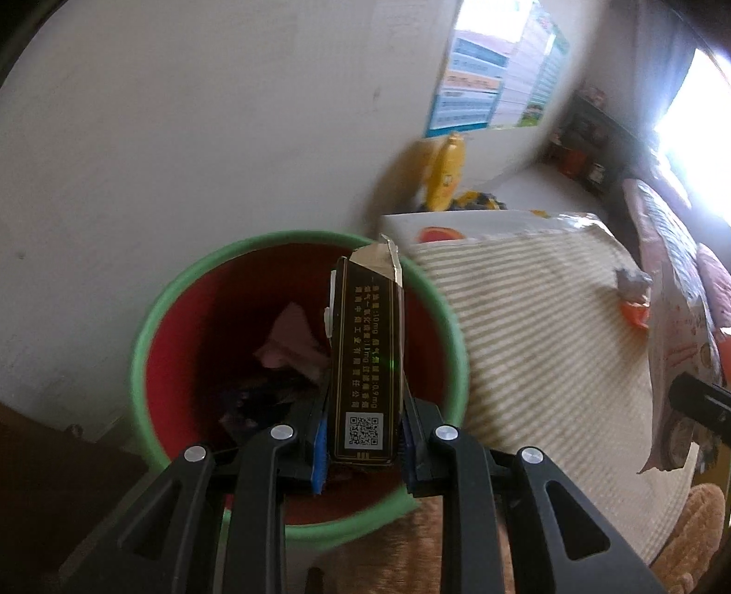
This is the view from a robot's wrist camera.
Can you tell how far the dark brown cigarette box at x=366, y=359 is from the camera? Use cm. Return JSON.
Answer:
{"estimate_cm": 9.2}
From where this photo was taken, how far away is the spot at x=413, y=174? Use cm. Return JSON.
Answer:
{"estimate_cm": 69.8}
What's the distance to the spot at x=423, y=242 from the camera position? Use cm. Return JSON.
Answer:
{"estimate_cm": 29.9}
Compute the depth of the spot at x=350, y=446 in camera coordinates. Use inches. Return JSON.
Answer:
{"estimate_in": 3.2}
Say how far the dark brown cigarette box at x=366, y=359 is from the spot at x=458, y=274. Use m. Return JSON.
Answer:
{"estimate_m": 0.216}
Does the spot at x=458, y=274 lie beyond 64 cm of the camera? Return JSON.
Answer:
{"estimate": false}
